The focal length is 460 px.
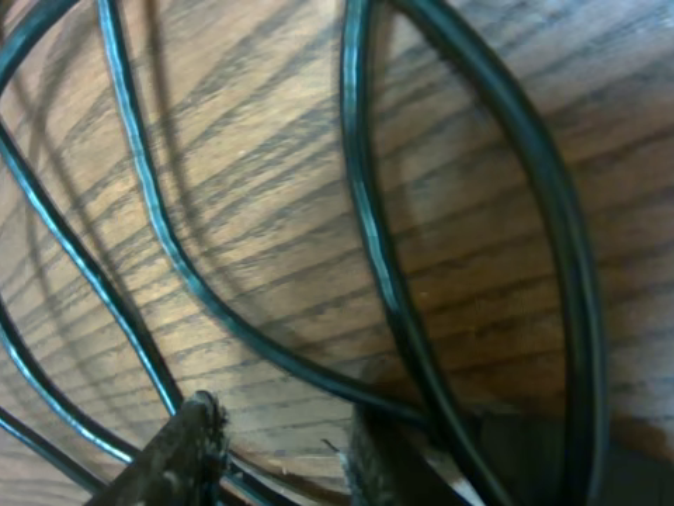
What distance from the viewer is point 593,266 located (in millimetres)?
73

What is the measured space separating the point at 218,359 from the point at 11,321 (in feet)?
0.300

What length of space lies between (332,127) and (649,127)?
0.049 meters

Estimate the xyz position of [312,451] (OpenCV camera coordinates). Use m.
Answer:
(-0.006, 0.047, 0.108)

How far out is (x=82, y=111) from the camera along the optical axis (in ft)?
0.367

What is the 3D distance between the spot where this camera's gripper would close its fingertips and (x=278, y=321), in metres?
0.021

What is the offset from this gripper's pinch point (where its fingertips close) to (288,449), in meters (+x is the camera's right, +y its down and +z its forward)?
(-0.002, 0.014, 0.017)

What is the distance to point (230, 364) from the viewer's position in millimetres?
112

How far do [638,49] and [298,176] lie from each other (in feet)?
0.187

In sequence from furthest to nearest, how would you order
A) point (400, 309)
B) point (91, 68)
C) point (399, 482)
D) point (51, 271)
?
point (51, 271) → point (91, 68) → point (400, 309) → point (399, 482)

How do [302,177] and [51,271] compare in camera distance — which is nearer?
[302,177]

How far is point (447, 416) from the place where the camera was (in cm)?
8.4

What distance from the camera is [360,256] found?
0.091 m

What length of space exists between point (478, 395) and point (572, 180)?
0.138ft

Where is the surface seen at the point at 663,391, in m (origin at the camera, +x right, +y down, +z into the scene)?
(0.051, 0.022, 0.076)

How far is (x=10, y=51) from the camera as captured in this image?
4.25 inches

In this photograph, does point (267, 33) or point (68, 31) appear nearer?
point (267, 33)

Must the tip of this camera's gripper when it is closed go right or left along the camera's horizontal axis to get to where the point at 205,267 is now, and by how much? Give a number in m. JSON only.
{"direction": "left", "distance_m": 0.022}

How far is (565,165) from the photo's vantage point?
0.072 metres

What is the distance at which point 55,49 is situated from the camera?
0.363 ft

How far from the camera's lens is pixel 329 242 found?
9.3 centimetres

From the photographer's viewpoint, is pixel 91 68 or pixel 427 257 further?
pixel 91 68

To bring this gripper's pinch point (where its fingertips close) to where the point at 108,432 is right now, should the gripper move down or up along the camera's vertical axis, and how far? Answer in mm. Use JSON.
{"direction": "down", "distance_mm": 24}

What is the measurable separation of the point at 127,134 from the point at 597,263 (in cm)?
10.2

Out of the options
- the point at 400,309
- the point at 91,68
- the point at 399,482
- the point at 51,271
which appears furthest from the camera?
the point at 51,271

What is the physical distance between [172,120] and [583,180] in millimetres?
83

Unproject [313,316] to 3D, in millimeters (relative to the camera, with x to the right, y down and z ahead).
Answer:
(-5, 14, 99)
